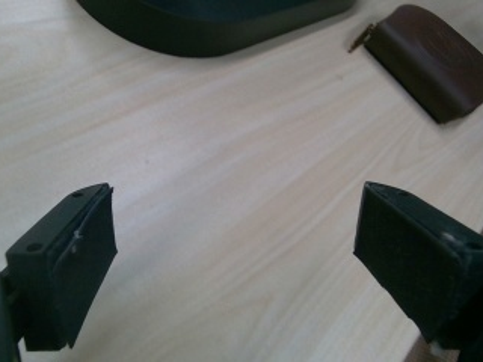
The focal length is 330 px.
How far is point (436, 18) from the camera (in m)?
0.29
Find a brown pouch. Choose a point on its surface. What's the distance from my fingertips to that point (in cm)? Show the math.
Where the fingertips would meet: at (233, 199), depth ≈ 11.2 cm
Brown pouch: at (432, 62), depth ≈ 25.6 cm
Forward = object depth − fingertip depth = 25.6 − 11.2 = 14.4 cm
Right of the fingertips ≈ 17.2 cm
Down from the fingertips ≈ -10.0 cm
Straight-line distance = √(forward² + right² + down²) = √(14.4² + 17.2² + (-10.0)²) = 24.6 cm
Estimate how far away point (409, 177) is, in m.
0.23
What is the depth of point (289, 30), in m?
0.25
